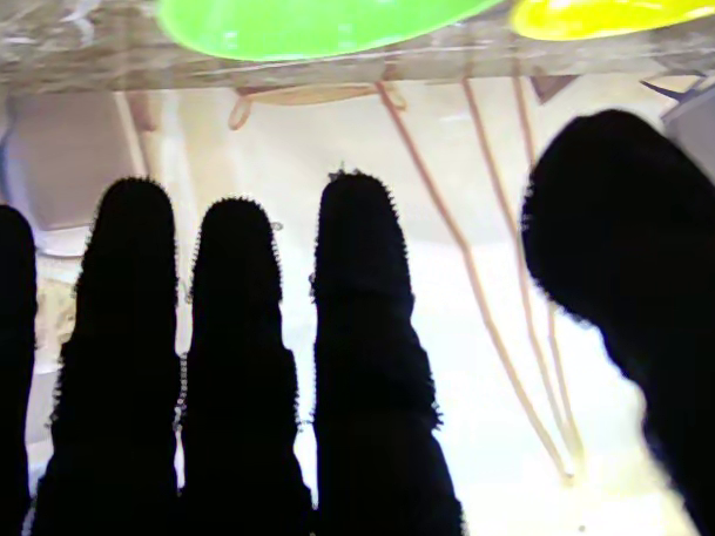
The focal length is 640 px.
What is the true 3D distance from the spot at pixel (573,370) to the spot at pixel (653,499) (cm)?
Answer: 18.9
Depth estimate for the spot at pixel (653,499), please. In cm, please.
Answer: 84.9
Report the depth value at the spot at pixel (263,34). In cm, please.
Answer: 28.9
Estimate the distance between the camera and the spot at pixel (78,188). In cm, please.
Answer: 46.5
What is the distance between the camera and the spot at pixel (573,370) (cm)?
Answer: 80.5
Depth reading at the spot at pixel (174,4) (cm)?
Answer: 22.6
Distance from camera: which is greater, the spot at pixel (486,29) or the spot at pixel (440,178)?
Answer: spot at pixel (440,178)
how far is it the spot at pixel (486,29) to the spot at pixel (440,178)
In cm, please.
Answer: 23.6
